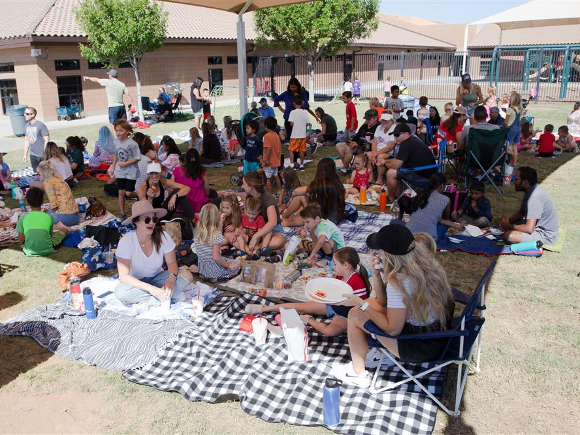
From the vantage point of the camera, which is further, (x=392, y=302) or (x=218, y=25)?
(x=218, y=25)

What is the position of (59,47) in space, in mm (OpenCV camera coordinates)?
(-9427, -6947, 20671)

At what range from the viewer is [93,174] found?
11089 millimetres

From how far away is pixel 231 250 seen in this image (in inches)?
261

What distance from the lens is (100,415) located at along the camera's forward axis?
3.73m

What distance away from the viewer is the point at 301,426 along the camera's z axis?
11.7 feet

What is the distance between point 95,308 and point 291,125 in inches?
328

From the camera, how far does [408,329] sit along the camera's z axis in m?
3.67

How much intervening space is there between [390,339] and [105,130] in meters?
8.97

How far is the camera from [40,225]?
21.6 ft

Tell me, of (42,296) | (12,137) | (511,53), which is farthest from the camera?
(511,53)

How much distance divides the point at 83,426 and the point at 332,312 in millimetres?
2266

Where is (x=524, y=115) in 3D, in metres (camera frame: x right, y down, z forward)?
(6.23, -2.72, 13.79)

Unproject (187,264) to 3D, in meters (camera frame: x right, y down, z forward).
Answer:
(-1.29, 0.59, 6.38)

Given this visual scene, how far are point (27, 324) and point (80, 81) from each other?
1943 centimetres

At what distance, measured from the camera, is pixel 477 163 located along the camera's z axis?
29.8 feet

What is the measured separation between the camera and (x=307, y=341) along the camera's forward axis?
4.29 metres

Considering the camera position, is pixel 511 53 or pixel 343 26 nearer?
pixel 343 26

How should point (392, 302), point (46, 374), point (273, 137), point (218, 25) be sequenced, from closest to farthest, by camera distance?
point (392, 302), point (46, 374), point (273, 137), point (218, 25)

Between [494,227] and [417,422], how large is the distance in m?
4.54

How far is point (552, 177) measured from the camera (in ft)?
33.5

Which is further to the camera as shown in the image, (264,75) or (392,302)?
(264,75)

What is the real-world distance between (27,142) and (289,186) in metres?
6.23
